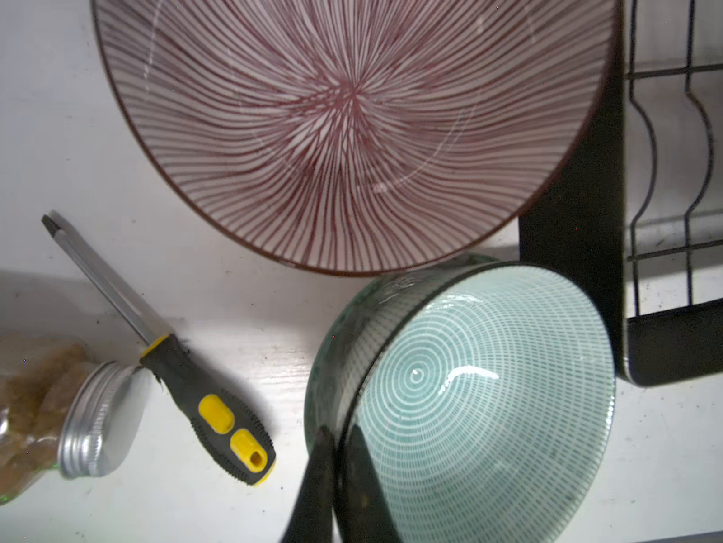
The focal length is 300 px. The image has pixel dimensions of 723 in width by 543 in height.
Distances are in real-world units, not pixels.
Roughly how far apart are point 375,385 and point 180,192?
109 mm

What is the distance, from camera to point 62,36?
0.407ft

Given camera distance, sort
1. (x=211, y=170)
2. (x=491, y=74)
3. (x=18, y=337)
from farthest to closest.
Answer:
(x=18, y=337) → (x=491, y=74) → (x=211, y=170)

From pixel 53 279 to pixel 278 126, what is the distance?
0.132 m

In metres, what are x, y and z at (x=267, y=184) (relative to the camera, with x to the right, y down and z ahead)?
(-0.030, -0.026, 0.094)

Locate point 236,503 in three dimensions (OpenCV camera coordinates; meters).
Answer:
(-0.071, 0.123, 0.170)

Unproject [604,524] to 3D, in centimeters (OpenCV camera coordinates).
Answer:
(17.0, 16.6, 23.3)

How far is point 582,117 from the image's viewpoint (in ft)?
0.239

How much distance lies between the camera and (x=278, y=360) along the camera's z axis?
0.541 feet

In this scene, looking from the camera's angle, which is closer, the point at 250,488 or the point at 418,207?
the point at 418,207

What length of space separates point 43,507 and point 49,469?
72mm

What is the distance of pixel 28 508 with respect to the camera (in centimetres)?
14.6

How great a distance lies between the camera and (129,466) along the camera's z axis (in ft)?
0.506

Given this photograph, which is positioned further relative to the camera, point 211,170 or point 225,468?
point 225,468

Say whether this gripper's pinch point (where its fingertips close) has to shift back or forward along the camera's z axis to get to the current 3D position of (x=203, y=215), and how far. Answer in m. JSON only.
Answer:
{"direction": "back", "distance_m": 0.030}

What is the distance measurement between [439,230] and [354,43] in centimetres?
7.5

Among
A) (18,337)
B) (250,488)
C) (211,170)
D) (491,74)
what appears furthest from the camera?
(250,488)

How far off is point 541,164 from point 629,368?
0.103m

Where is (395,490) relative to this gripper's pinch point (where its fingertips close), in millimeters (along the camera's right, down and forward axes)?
(23, 39, 40)

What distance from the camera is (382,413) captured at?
14.3cm

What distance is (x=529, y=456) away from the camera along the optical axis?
0.140m

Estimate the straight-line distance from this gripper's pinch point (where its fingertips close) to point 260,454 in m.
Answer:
0.077

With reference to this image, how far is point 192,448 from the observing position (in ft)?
0.526

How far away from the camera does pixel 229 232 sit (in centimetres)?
6.6

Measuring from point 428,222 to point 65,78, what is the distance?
173mm

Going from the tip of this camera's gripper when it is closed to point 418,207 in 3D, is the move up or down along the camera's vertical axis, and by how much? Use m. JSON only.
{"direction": "up", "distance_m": 0.067}
